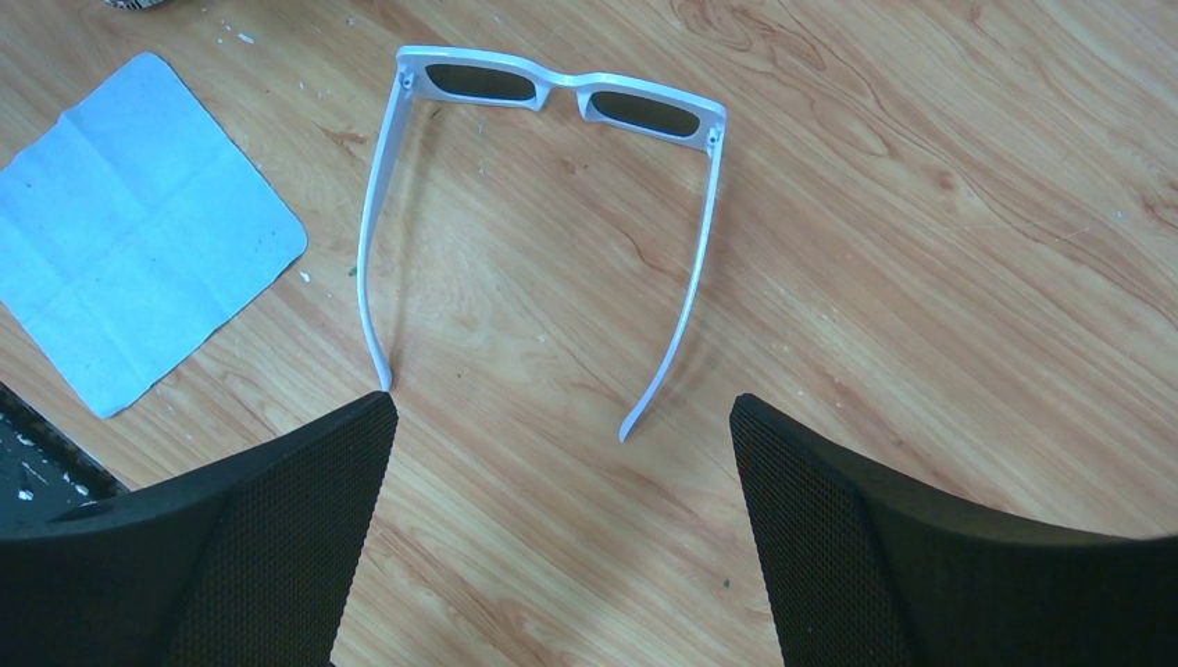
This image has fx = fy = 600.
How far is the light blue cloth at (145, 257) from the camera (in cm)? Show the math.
Real size ≈ 13.3 cm
Edge pixels: (43, 136), (210, 333)
Size in pixels = √((210 - 43)² + (333 - 136)²) = 258 px
Distance = focal length · real size / size in pixels = 600 · 13.3 / 258 = 30.9 cm
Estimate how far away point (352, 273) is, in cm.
29.4
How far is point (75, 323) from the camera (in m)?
0.297
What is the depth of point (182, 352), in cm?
29.5
